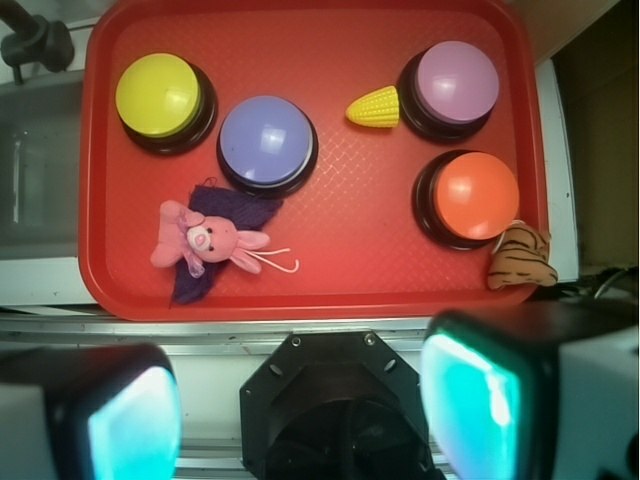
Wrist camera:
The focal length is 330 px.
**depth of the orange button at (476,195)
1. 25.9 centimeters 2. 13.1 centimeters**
1

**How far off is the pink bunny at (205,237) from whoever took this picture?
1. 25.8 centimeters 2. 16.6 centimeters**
1

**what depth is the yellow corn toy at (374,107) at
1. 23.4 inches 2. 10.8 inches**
2

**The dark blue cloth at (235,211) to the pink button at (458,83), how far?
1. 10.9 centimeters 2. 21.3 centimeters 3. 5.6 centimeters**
2

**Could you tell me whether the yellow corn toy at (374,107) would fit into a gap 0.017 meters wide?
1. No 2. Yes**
1

